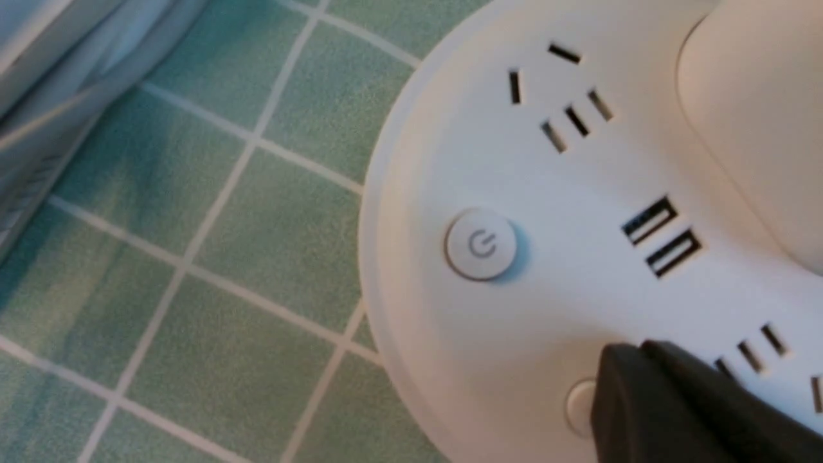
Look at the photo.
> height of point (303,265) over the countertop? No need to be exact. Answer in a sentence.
Point (303,265) is 0 inches above the countertop.
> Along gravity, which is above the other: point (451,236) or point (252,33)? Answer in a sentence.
Of point (451,236) and point (252,33), point (451,236) is higher.
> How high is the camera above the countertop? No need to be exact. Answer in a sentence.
The camera is 6 inches above the countertop.
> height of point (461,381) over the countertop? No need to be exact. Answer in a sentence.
Point (461,381) is 1 inch above the countertop.
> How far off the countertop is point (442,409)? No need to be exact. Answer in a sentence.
Point (442,409) is 1 inch above the countertop.
